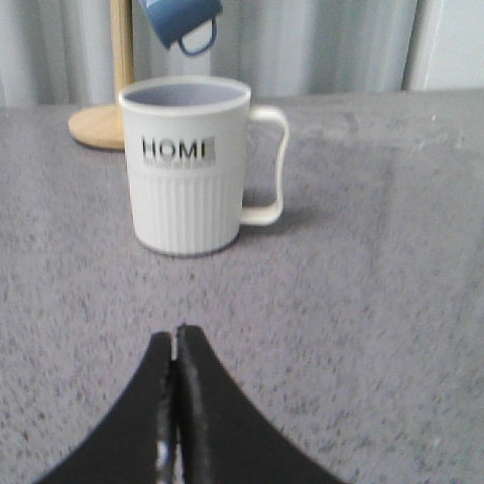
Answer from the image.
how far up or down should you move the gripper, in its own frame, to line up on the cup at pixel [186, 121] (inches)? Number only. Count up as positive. 1.3
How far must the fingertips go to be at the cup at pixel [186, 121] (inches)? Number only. 6.9
